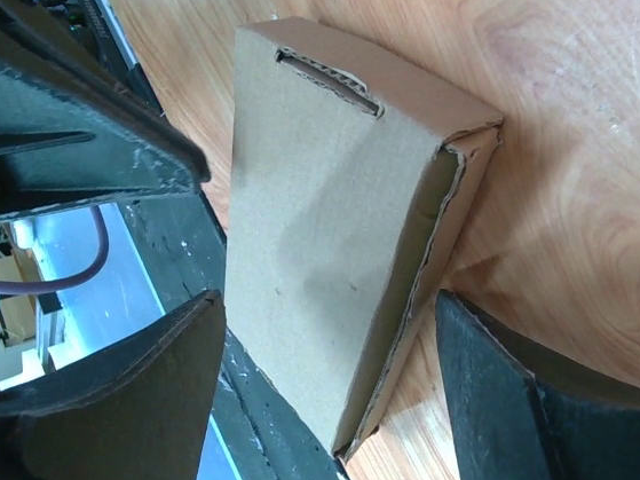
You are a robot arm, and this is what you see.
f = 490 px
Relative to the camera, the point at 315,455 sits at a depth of 243 mm.
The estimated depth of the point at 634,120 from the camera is 102 mm.
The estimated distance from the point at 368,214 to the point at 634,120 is 63 mm.
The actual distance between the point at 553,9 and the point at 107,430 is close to 122 mm.
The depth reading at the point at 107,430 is 73 mm.
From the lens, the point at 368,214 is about 129 mm away.
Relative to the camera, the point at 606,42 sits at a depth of 103 mm.
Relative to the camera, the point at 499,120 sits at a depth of 121 mm.
